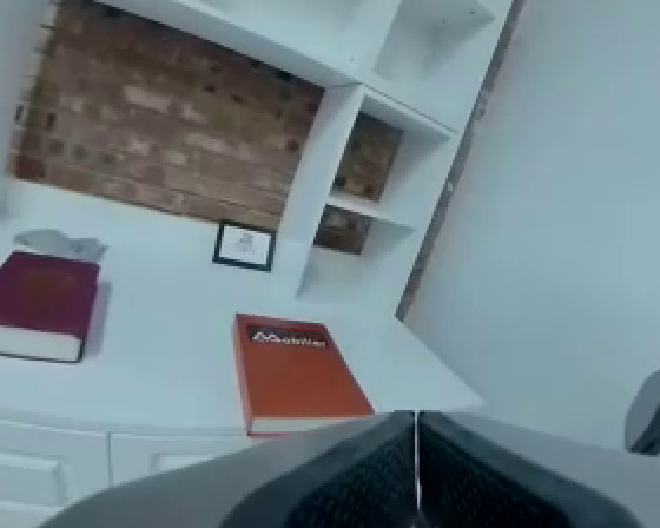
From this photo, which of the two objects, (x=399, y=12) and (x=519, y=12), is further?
(x=519, y=12)

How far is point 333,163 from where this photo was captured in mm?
738

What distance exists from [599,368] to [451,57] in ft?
3.00

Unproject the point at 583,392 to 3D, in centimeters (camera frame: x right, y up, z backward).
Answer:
(61.6, -33.8, -72.6)

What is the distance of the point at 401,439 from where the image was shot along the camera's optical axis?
0.10 metres

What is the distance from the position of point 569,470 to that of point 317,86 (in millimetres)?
1040

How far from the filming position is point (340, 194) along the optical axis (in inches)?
34.36

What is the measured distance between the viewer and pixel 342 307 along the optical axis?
901mm

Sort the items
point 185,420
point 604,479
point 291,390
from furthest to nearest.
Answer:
1. point 291,390
2. point 185,420
3. point 604,479

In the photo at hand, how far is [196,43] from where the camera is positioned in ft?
2.63

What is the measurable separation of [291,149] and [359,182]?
0.24 metres

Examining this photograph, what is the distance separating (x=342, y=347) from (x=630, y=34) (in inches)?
44.72

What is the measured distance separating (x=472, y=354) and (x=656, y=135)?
83.5 centimetres

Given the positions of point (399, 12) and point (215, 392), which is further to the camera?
point (399, 12)

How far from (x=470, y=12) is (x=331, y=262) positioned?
2.583 feet

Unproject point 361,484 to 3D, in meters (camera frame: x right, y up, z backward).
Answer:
(0.006, -0.053, -0.079)

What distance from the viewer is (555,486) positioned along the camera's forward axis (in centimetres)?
5.7

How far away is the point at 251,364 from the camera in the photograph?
0.51 m

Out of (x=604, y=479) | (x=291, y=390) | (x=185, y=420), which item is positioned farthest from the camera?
(x=291, y=390)

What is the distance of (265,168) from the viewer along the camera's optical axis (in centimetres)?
99.2

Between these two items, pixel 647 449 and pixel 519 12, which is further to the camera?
pixel 519 12

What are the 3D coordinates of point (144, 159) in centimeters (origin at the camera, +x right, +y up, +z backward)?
(-47.9, 25.8, -87.7)

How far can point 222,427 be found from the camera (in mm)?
430
